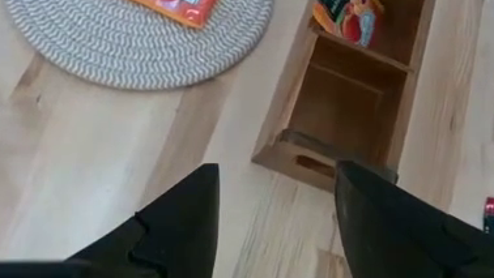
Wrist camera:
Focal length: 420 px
<question>Gripper needs to go left or right to reach the long brown wooden three-compartment tray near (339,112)?</question>
<answer>right</answer>
<question>How far should the end effector advance along its axis to be level with the long brown wooden three-compartment tray? Report lengths in inches. Round it.</question>
<answer>around 7 inches</answer>
